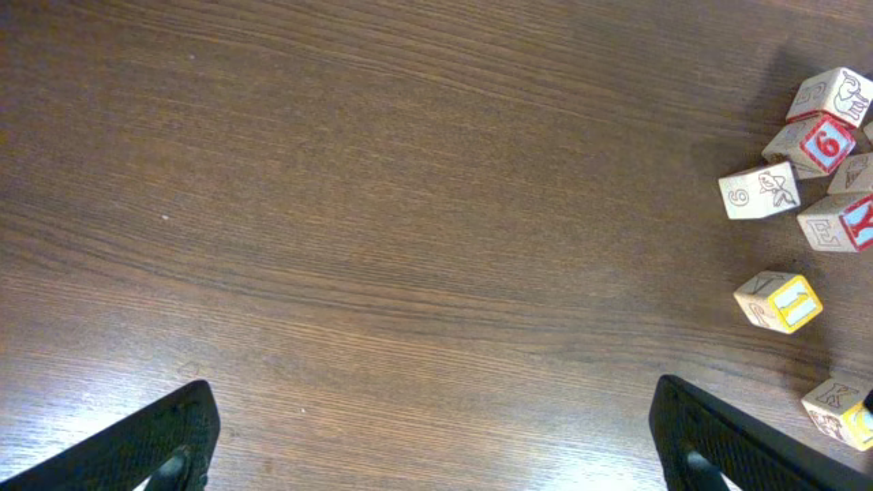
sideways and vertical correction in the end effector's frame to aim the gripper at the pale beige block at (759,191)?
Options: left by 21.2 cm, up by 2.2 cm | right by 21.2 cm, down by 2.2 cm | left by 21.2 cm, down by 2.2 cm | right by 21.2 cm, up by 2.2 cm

right by 21.2 cm, down by 2.2 cm

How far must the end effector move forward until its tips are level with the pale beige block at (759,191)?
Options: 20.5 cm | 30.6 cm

20.5 cm

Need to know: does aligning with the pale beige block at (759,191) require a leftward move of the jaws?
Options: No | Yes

No

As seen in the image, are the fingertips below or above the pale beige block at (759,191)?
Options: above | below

below

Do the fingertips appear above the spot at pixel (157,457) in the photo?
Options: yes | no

yes

